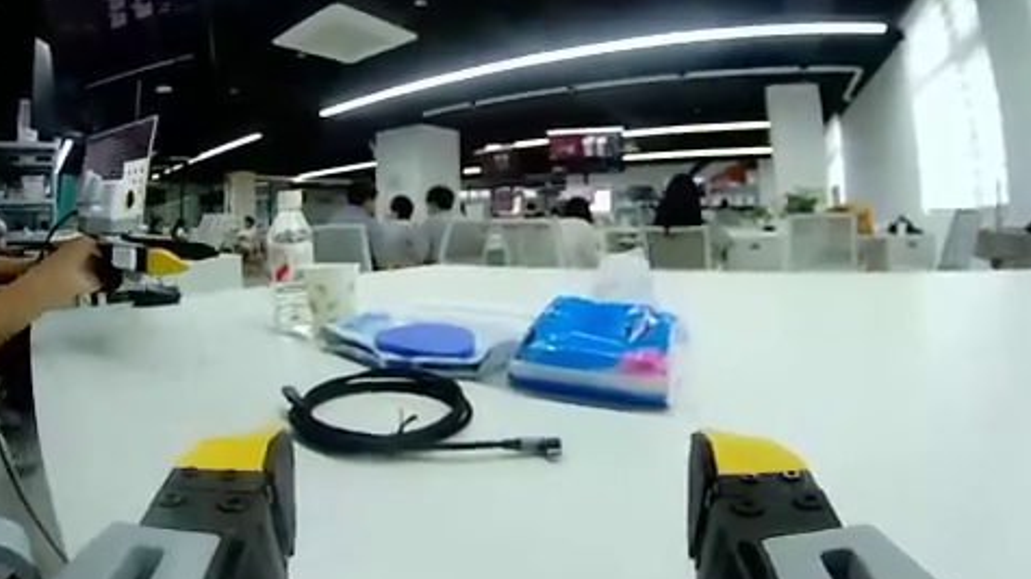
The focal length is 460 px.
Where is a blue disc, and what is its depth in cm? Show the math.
Position in the image: (413, 339)
Edges: (376, 338), (474, 342)
Apparent size = sqrt((474 - 376)^2 + (342 - 338)^2) = 98 px
True size ≈ 10.3 cm
Depth = focal length * true size / apparent size = 460 * 10.3 / 98 = 48.3 cm
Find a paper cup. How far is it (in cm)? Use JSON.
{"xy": [333, 285], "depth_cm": 55.7}
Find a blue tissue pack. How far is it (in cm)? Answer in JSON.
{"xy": [587, 350], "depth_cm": 35.0}
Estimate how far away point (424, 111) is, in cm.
511.3
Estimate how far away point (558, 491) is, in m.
0.209
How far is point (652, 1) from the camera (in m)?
3.262
